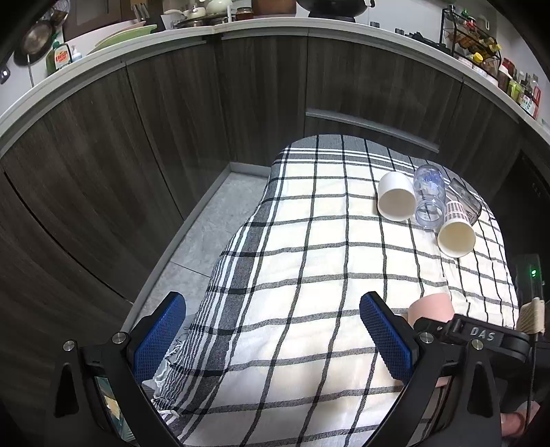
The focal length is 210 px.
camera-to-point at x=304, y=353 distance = 204 millimeters.
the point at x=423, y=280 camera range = 249 millimeters.
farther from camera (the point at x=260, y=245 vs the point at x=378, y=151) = The point at x=378, y=151.
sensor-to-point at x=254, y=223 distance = 317 millimeters.
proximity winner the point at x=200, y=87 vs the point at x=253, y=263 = The point at x=253, y=263.
